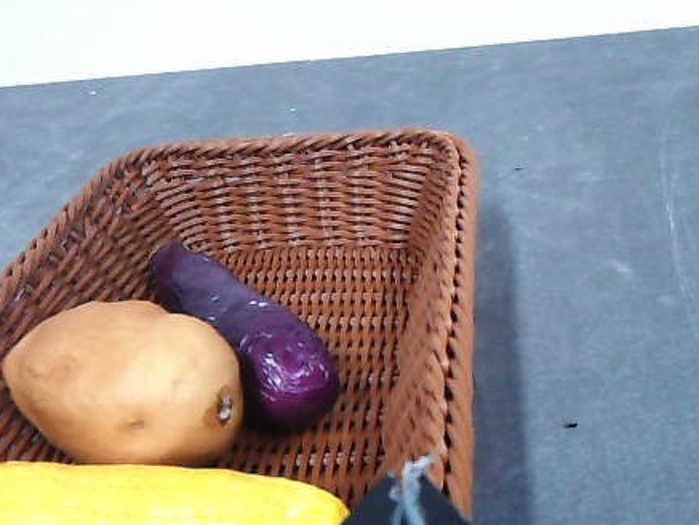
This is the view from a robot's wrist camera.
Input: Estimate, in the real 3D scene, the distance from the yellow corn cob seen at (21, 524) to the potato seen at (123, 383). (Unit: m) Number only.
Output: 0.049
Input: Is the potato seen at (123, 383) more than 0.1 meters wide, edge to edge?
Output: no
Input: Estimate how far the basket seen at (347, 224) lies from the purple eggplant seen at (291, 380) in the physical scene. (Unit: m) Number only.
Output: 0.152
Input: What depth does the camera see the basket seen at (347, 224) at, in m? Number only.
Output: 0.388
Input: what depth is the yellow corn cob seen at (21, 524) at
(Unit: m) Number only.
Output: 0.205
